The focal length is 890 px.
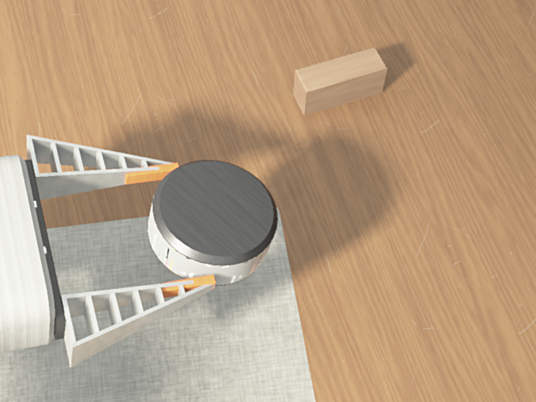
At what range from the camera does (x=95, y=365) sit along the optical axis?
2.165ft

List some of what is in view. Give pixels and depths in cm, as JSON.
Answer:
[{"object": "block", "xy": [339, 81], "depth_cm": 75.9}]

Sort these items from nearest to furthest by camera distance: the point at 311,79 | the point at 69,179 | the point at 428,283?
the point at 69,179, the point at 428,283, the point at 311,79

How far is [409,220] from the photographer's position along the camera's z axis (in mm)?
731

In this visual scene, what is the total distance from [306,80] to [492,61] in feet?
0.612

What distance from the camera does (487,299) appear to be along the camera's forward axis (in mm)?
696

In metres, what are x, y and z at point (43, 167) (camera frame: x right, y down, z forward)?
(-0.189, -0.028, 0.748)

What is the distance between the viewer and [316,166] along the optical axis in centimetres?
75.6

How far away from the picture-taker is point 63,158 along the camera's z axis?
61.2 centimetres

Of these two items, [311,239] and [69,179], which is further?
[311,239]

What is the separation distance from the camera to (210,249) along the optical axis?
57.1cm

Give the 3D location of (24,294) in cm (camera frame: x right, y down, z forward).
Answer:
(-14.0, 5.4, 51.1)

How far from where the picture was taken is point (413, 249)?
28.23 inches

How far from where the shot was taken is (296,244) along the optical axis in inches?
28.23

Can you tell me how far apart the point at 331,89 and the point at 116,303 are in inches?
12.16

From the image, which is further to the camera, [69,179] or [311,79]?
[311,79]

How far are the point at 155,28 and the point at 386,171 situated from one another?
25.8 centimetres

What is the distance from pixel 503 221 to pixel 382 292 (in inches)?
4.87
